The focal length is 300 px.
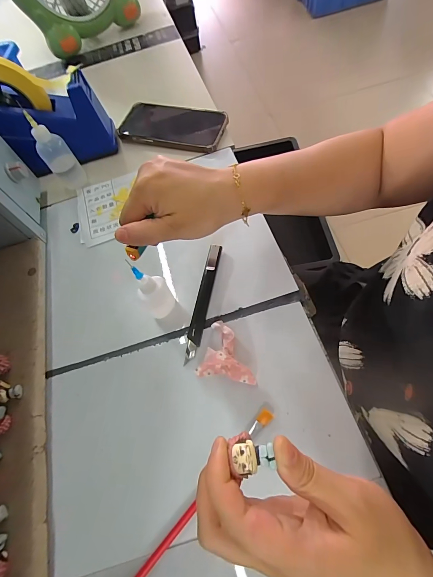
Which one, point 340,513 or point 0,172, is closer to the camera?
point 340,513

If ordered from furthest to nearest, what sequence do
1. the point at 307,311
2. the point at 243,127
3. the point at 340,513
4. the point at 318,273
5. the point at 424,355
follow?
1. the point at 243,127
2. the point at 318,273
3. the point at 307,311
4. the point at 424,355
5. the point at 340,513

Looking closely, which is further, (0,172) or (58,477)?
(0,172)

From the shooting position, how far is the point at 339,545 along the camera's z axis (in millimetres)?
136

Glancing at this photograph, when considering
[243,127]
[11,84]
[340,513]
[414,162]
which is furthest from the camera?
[243,127]

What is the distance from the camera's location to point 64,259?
388 millimetres

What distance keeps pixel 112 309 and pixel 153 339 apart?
63 mm

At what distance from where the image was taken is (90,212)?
16.40 inches

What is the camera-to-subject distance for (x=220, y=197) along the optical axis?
0.790 ft

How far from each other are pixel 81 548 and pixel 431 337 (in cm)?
32.5

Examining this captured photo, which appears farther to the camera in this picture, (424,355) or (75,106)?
(75,106)

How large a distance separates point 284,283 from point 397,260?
0.112 m

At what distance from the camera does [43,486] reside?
267 mm

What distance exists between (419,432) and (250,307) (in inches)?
7.02

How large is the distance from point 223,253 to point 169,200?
0.457 feet

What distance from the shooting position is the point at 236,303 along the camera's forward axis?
330 millimetres

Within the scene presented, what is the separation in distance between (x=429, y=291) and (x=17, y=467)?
37.1 cm

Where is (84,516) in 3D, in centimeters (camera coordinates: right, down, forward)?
(-11.6, 19.9, 25.9)

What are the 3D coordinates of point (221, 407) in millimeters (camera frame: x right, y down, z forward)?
(5, 116, 289)

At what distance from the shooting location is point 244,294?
335mm

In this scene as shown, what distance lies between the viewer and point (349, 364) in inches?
11.08

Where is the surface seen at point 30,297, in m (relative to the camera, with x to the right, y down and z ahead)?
(-0.219, 0.010, 0.348)

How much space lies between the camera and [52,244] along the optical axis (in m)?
0.401
